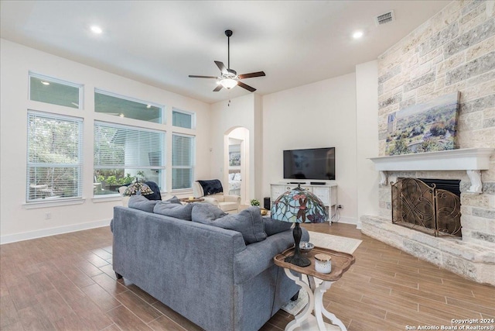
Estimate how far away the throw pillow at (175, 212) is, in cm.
204.7
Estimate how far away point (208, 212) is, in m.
1.90
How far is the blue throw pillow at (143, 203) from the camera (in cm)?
245.3
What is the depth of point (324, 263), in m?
1.43
